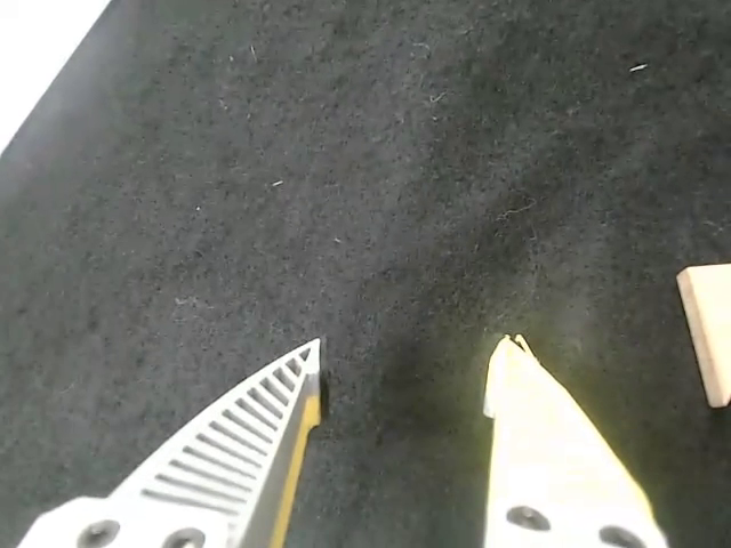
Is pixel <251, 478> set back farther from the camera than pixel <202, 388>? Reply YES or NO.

NO

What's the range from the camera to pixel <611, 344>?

Roughly 13.8 cm

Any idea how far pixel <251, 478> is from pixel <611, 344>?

Roughly 10.1 cm

